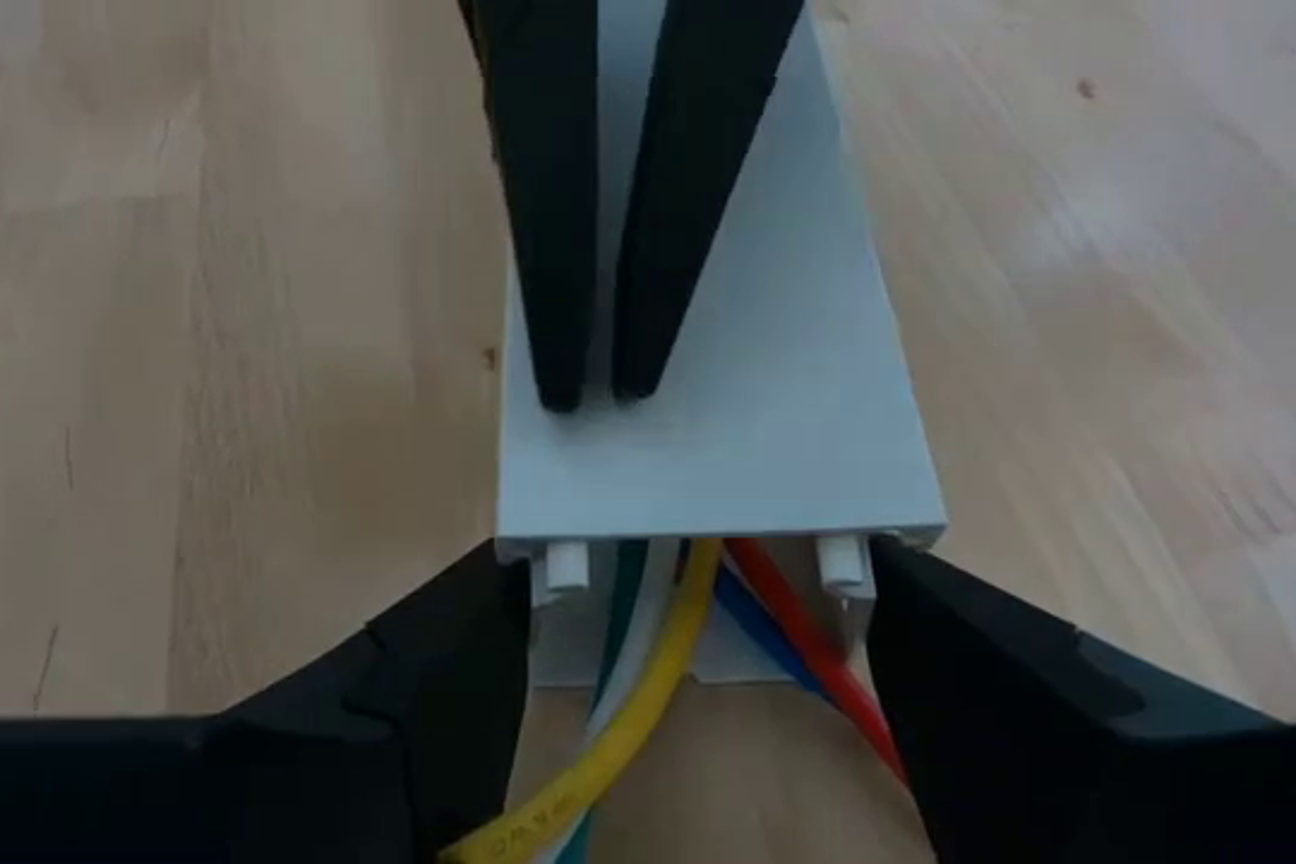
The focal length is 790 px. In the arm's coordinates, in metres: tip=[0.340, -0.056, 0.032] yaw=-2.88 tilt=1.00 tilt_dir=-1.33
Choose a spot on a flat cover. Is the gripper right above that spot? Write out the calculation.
Flat cover: pixel (754, 361)
Going straight down, the gripper lands at: (694, 570)
Gap right in the picture ≈ 0.006 m
Gap up in the picture ≈ 0.020 m
Picture right, in the arm's axes = (cos(yaw), sin(yaw)) = (cos(-2.88), sin(-2.88)) = (-0.966, -0.259)
Picture up, in the arm's axes = (-sin(yaw), cos(yaw)) = (0.259, -0.966)
Move = gap right × picture right + gap up × picture up = 0.006 × (-0.966, -0.259) + 0.020 × (0.259, -0.966) = (-0.001, -0.021) m
Goal = tip + move = (0.340, -0.056) + (-0.001, -0.021) = (0.339, -0.077) m
Distance to move = √((-0.001)² + (-0.021)²) = 0.021 m
Lined up (within 0.02 m)? 0.021 ≥ 0.02, so no
